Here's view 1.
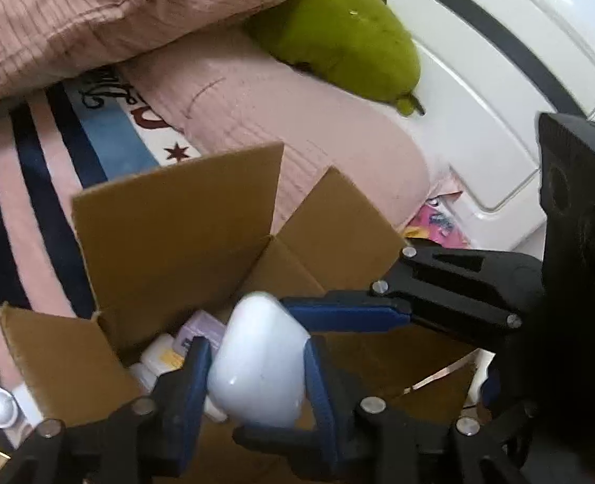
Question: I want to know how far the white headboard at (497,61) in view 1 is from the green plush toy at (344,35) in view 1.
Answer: 12.5 inches

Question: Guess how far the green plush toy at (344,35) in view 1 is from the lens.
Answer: 18.0 inches

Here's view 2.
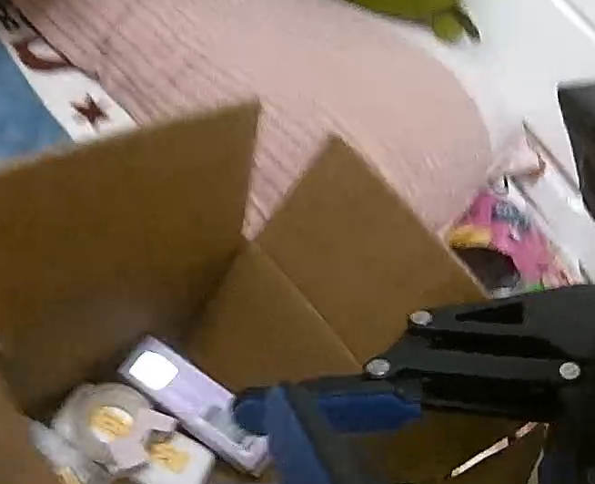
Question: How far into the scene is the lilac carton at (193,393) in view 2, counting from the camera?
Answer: 10.7 inches

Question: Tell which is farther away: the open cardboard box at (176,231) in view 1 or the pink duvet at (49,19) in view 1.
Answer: the pink duvet

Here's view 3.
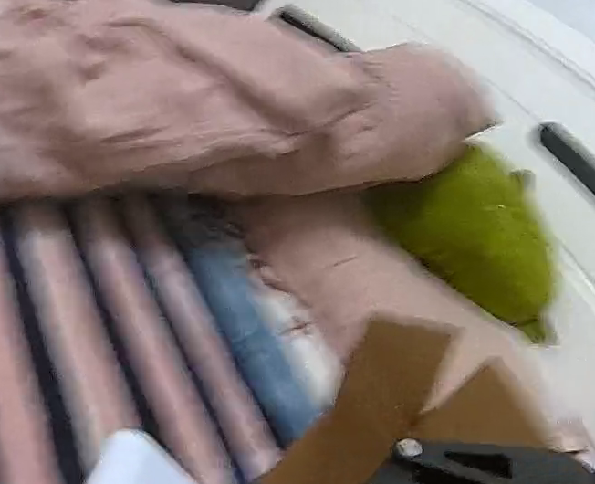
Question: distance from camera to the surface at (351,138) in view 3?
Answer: 27.4 inches

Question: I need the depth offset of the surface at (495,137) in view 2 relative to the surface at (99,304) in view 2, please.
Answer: 13.6 inches

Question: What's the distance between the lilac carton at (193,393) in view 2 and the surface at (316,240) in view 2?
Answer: 3.9 inches

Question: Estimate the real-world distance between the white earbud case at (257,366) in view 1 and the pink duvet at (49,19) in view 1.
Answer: 15.6 inches

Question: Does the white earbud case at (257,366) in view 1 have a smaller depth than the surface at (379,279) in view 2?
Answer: yes

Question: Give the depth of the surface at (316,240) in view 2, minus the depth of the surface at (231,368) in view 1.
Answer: 6.3 inches

